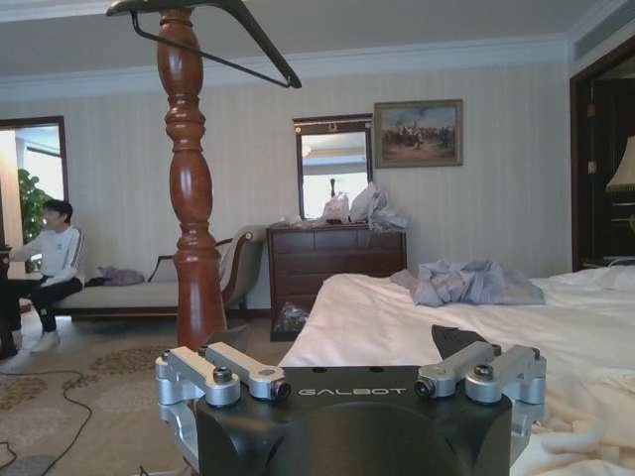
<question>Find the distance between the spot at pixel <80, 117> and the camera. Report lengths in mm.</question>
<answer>3954 mm</answer>
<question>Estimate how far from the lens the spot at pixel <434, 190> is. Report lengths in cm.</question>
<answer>368.5 cm</answer>
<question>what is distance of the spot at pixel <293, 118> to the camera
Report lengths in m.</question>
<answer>3.681 m</answer>
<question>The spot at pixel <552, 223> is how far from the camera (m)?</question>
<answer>3.601 m</answer>
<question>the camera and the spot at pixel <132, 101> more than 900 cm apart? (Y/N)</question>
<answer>N</answer>
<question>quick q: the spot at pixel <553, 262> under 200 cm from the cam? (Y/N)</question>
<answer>N</answer>
